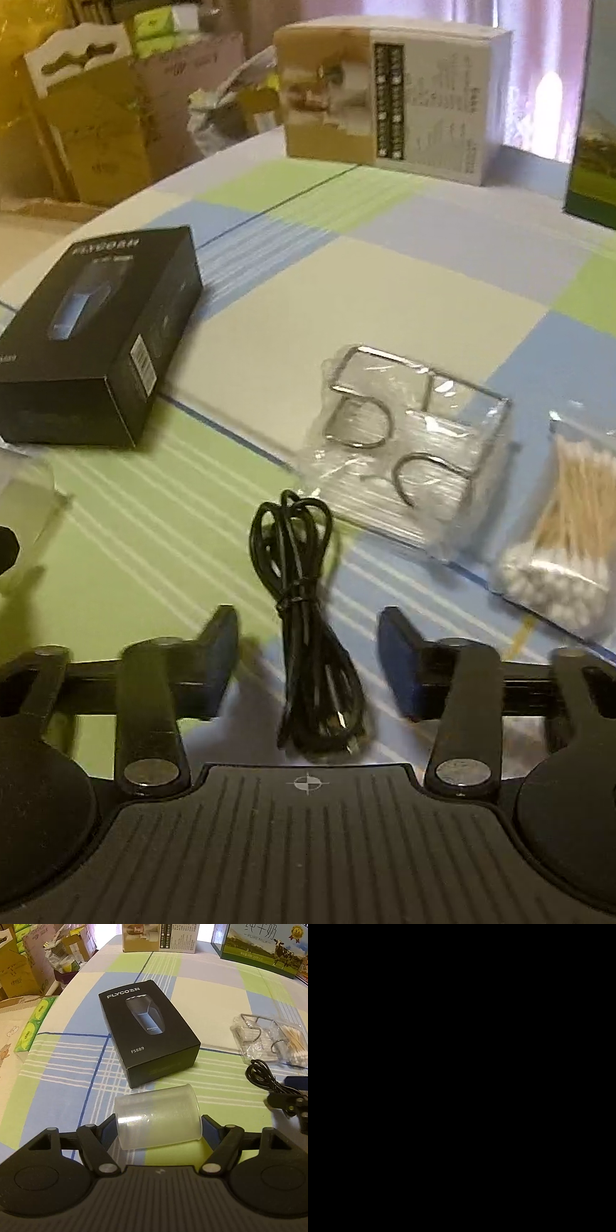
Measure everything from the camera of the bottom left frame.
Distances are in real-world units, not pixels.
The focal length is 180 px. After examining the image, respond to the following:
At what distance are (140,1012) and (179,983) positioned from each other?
0.154 meters

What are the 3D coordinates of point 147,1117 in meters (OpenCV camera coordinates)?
(-0.005, 0.031, 0.139)

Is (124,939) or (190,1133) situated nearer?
(190,1133)

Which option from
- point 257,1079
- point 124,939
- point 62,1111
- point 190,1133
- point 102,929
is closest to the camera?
point 190,1133

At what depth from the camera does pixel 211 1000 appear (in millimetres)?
270

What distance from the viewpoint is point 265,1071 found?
7.63 inches

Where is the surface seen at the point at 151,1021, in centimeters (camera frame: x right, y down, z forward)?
(-0.3, -6.0, 18.2)

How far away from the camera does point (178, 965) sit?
0.326 metres

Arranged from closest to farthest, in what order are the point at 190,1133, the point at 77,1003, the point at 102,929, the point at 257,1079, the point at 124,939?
the point at 190,1133 → the point at 257,1079 → the point at 77,1003 → the point at 124,939 → the point at 102,929

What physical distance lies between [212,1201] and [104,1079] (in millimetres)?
176

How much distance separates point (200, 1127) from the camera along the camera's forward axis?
0.136 meters

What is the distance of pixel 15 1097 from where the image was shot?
0.181 m

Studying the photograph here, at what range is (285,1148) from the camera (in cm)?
6.6

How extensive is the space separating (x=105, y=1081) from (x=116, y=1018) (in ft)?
0.237

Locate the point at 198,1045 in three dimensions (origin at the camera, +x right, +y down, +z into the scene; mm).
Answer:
(44, -32, 172)

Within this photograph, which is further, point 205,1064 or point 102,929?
point 102,929

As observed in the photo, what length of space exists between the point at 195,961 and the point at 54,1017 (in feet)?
1.077

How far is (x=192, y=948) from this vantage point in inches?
13.78

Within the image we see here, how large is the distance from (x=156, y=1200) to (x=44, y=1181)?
0.040 meters

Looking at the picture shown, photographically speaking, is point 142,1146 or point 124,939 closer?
point 142,1146

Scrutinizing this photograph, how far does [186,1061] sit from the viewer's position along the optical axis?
18.8cm

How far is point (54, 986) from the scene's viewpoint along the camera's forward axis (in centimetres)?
83.2

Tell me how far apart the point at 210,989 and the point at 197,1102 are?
24.3cm
